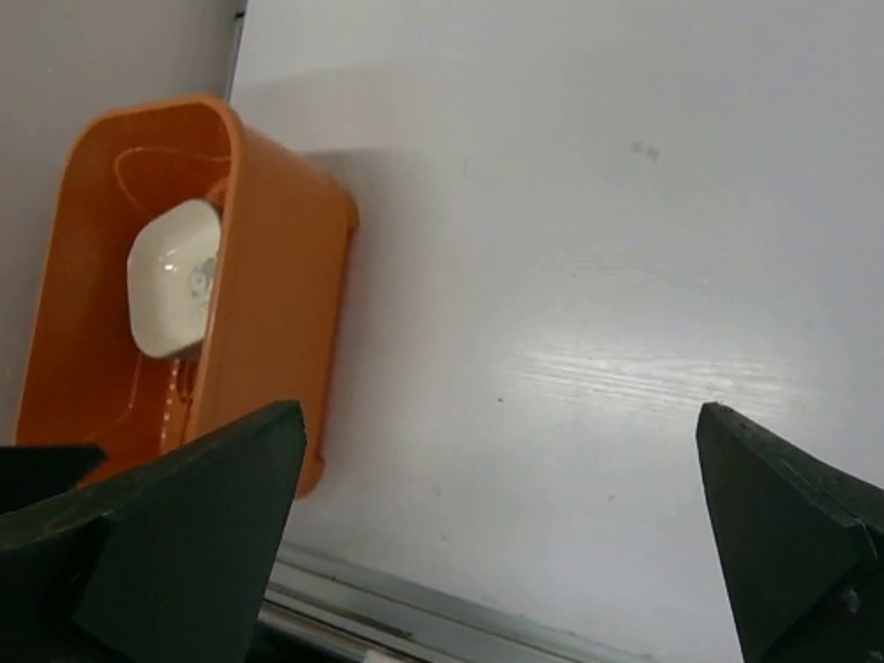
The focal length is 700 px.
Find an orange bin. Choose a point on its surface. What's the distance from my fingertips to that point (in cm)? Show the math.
Where the fingertips would meet: at (496, 419), depth ~ 14.9 cm
Orange bin: at (152, 157), depth ~ 71.6 cm
Ahead = object depth - fingertip depth = 71.6 - 14.9 = 56.7 cm
Right of the fingertips ~ -38.1 cm
Down from the fingertips ~ -19.9 cm
Distance = sqrt(ahead**2 + right**2 + down**2) = sqrt(56.7**2 + (-38.1)**2 + (-19.9)**2) = 71.2 cm
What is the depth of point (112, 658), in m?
0.08
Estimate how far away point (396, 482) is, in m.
0.63
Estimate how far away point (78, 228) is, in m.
0.69
